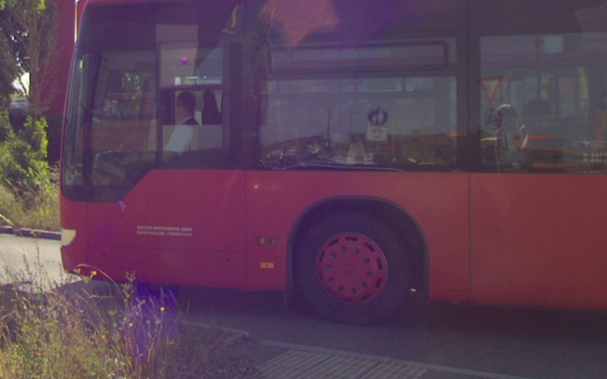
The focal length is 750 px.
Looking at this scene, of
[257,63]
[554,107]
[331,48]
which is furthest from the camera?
[554,107]

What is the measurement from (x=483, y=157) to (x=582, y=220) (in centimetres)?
113

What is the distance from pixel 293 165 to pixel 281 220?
0.45 m

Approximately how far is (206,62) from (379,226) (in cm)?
192

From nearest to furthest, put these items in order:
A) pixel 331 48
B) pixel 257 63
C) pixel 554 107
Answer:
pixel 331 48 → pixel 257 63 → pixel 554 107

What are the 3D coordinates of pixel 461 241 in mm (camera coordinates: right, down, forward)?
(1156, 367, 6120)

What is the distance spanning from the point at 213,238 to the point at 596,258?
281 cm

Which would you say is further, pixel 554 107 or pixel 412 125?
pixel 554 107

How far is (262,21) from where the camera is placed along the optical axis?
6138mm

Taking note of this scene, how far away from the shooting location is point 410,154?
6244 millimetres

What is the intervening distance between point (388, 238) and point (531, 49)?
9.98ft

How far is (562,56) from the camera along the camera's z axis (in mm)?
8193

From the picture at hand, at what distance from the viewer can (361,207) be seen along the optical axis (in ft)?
20.2

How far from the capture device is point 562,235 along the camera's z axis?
6.03 metres

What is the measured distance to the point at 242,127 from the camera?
636 cm

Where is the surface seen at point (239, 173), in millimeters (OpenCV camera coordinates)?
(-529, -124, 6217)

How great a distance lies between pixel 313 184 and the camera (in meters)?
6.19

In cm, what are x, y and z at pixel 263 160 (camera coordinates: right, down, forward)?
(-34, -23, 622)

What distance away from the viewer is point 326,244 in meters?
6.11

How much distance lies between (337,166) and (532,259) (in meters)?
1.54

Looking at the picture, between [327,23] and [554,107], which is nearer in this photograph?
[327,23]

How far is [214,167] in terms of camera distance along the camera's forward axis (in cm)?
690

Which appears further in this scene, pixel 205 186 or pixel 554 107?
pixel 554 107
